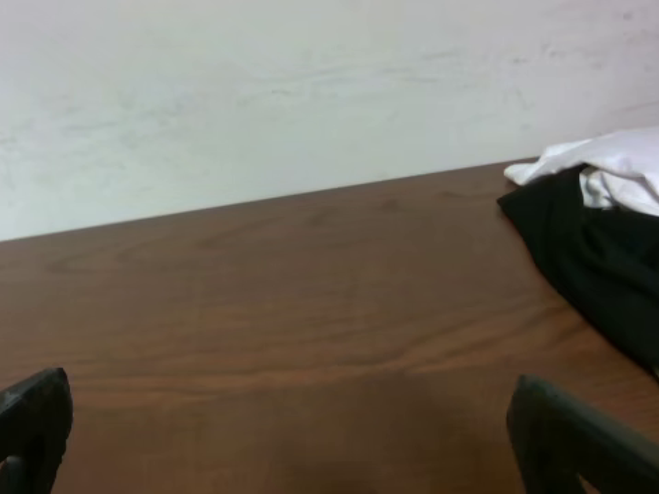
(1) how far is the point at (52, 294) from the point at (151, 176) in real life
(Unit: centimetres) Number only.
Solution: 19.9
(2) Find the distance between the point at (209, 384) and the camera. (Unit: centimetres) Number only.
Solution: 32.8
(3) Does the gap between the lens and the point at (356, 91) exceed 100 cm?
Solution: No.
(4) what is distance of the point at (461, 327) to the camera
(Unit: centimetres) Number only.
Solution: 35.6
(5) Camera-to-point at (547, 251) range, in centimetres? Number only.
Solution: 40.1
